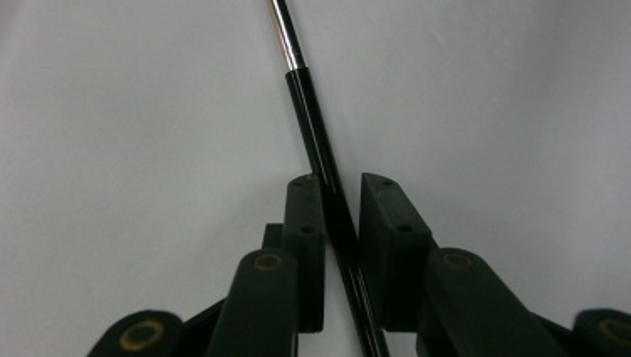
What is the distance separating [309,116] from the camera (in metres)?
0.117

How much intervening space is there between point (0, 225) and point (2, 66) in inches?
2.06

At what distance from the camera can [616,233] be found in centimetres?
11.9

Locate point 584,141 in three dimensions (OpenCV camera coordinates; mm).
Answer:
(88, -12, 120)

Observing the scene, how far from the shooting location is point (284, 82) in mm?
119

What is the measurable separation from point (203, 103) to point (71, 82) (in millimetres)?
44

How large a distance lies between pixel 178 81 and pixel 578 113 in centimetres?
13.1

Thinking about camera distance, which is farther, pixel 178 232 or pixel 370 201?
pixel 178 232

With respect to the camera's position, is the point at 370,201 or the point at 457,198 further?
the point at 457,198

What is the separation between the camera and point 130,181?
11.7cm

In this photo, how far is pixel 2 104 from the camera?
0.384 ft

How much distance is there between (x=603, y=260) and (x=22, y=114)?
19.5 cm

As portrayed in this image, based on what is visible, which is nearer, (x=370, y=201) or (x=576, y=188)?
(x=370, y=201)

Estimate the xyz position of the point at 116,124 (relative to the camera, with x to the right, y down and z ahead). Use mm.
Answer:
(-65, -18, 117)

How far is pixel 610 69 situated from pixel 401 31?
0.070m

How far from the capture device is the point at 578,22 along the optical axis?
4.77 inches

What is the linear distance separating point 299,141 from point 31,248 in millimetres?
94

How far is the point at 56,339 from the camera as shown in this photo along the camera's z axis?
0.115 m

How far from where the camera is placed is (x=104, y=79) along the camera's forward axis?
118 millimetres

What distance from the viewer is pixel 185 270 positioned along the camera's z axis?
0.381 feet

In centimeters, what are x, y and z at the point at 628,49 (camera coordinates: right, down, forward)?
(10.3, -4.3, 12.1)
